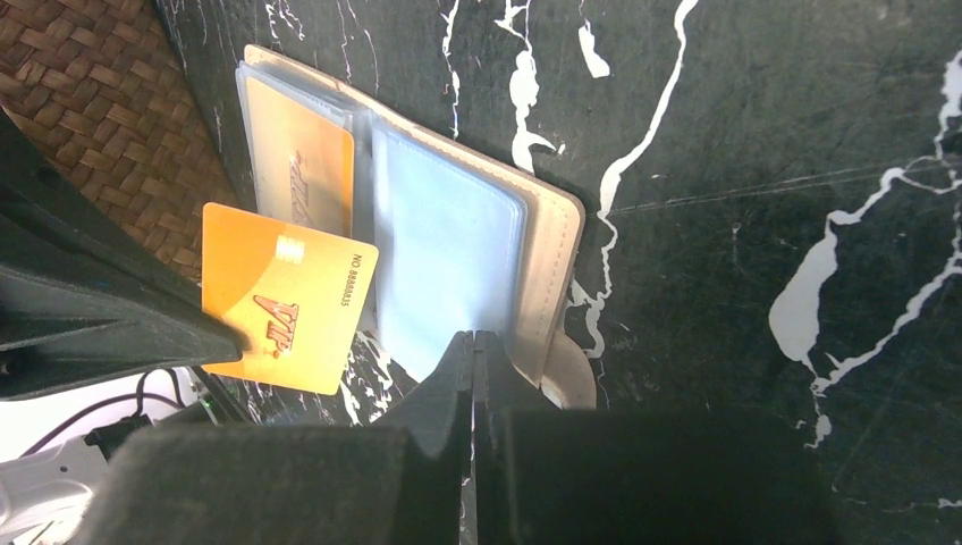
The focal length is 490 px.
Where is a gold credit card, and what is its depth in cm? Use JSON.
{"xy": [285, 283], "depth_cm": 17.1}
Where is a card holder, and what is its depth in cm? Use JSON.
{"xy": [449, 221], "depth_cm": 14.3}
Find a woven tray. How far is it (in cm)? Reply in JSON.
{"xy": [94, 95], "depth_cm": 23.5}
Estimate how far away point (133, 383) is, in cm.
57.0
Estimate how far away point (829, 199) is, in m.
0.08
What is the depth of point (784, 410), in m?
0.10
